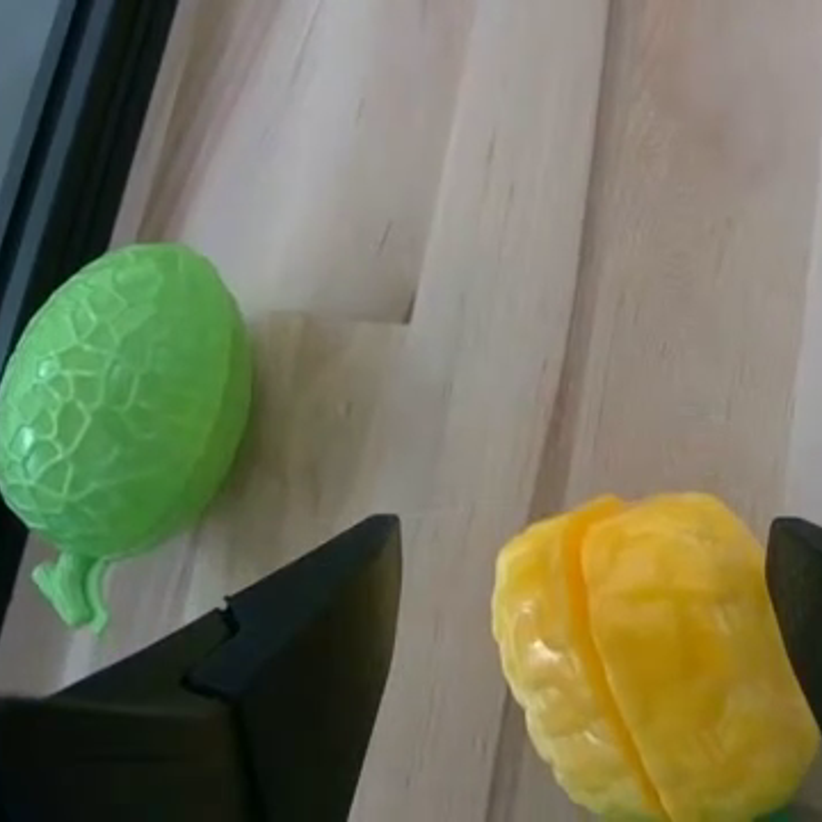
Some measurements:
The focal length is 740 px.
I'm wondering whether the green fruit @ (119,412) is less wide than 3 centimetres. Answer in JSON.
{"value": false}

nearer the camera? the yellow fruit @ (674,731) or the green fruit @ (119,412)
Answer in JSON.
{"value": "yellow fruit"}

